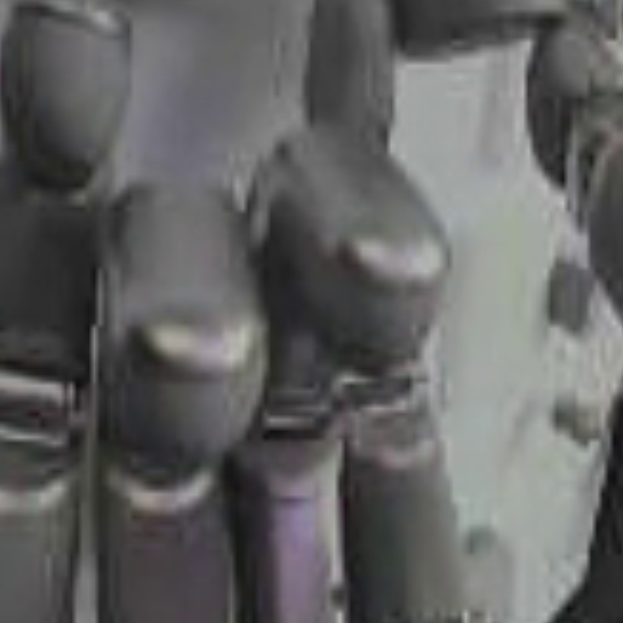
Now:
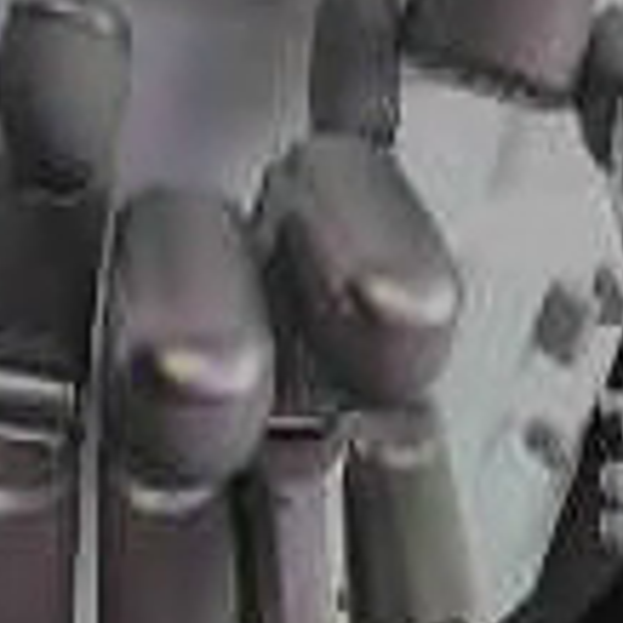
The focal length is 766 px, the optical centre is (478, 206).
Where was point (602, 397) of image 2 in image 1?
out of view
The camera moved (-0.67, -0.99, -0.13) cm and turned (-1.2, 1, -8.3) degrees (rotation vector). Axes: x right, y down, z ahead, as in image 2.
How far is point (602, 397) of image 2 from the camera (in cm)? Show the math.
Match in image 1: out of view, so can't triangulate
Depth by eye ≈ 38.8 cm
